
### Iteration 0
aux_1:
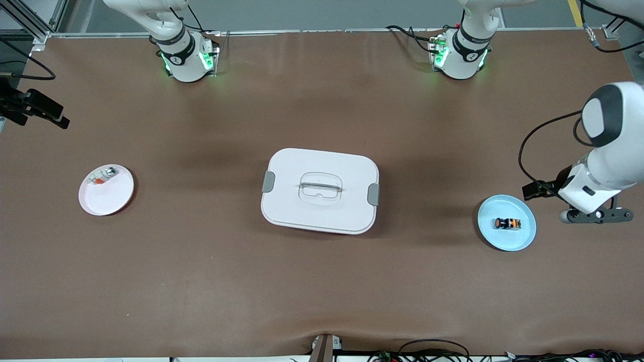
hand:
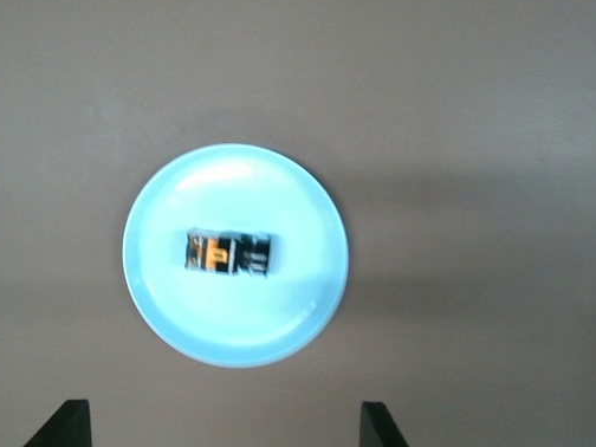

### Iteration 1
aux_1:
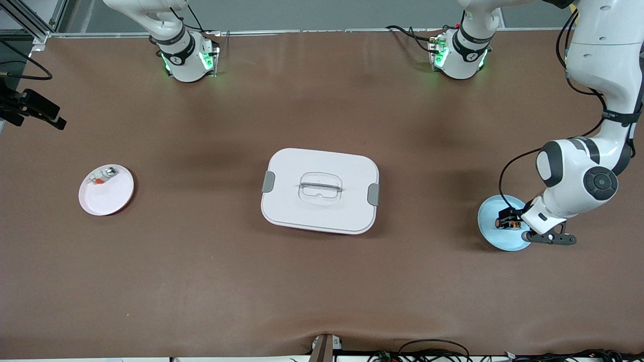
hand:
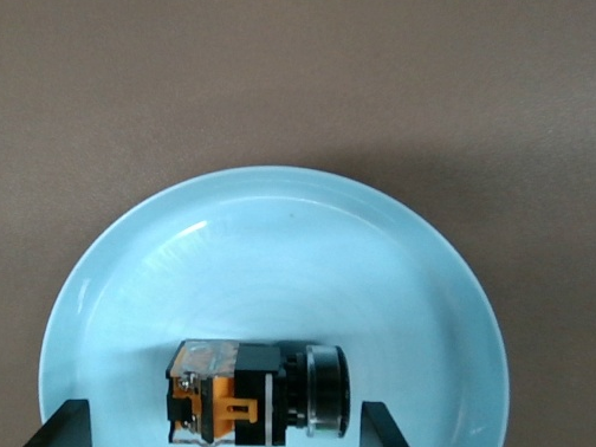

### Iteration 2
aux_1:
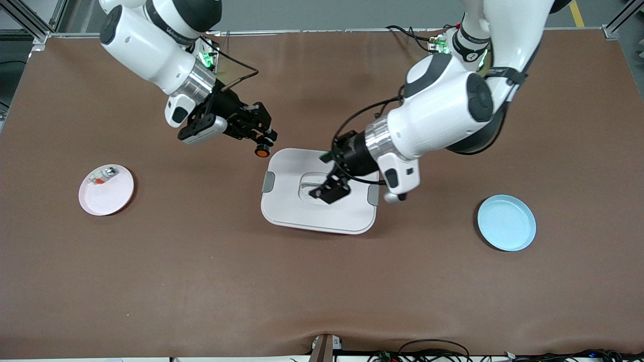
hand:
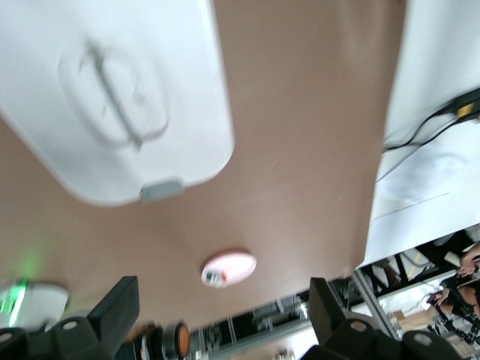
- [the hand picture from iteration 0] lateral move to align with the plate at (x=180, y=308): 55 millimeters to the left
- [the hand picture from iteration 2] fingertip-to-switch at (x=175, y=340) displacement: 60 millimeters to the left / 113 millimeters down / 127 millimeters forward
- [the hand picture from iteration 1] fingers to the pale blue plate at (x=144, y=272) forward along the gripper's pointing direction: 29 millimeters
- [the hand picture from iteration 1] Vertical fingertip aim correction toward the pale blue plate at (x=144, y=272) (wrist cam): up
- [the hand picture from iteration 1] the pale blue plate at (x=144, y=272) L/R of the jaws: left
